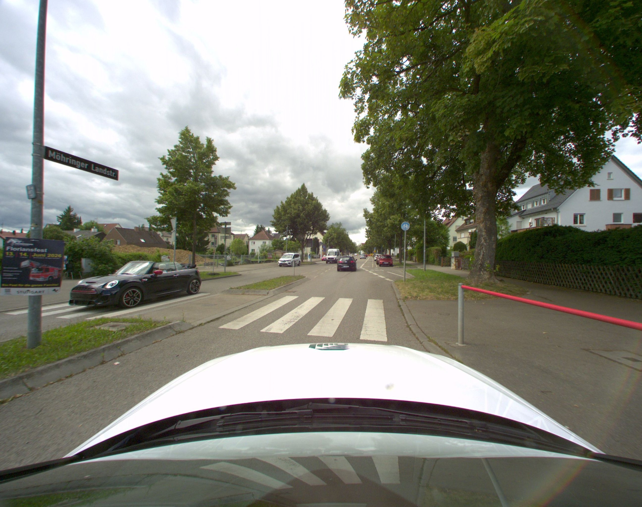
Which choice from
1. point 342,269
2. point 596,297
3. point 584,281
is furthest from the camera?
point 342,269

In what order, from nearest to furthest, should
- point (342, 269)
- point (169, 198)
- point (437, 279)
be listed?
point (437, 279) < point (169, 198) < point (342, 269)

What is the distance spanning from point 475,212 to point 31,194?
11647 millimetres

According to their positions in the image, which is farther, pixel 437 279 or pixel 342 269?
pixel 342 269

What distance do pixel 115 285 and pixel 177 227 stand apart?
30.3 feet

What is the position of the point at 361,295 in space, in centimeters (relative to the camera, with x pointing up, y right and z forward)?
(-158, 131, 887)

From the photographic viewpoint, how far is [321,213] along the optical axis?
39843mm

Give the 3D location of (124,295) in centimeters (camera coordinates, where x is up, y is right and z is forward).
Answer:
(-127, -597, 713)

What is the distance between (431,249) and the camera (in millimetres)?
28847

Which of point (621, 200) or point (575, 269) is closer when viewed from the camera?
point (575, 269)

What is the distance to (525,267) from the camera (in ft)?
37.4

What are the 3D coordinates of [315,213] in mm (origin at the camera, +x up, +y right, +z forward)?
(6211, -1711, 39344)

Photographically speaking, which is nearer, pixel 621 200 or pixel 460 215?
pixel 460 215

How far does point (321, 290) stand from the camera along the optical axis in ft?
32.8

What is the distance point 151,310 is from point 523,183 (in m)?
18.9

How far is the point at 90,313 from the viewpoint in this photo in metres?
6.54

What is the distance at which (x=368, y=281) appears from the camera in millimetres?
13177

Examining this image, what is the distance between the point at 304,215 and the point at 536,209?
3091cm

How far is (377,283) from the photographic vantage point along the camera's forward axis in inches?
487

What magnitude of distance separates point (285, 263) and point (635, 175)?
132ft

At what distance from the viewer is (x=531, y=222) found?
30031 millimetres

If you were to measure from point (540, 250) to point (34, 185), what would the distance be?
15.2 m

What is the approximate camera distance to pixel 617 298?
666cm
